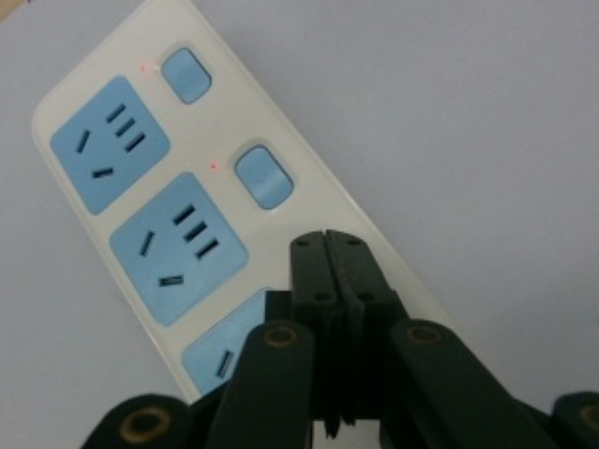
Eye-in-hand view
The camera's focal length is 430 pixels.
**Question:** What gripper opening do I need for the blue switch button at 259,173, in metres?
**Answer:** Edge to edge, the blue switch button at 259,173 spans 0.010 metres.

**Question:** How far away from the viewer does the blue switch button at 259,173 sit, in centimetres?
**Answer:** Along the camera's viewing axis, the blue switch button at 259,173 is 12.1 centimetres out.

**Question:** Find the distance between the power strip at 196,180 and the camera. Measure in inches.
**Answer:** From where the picture was taken, the power strip at 196,180 is about 4.9 inches away.

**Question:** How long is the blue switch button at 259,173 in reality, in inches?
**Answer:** Lengthwise, the blue switch button at 259,173 comes in at around 0.7 inches.

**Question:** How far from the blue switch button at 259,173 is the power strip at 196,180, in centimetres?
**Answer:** The real-world distance between the power strip at 196,180 and the blue switch button at 259,173 is approximately 1.9 centimetres.

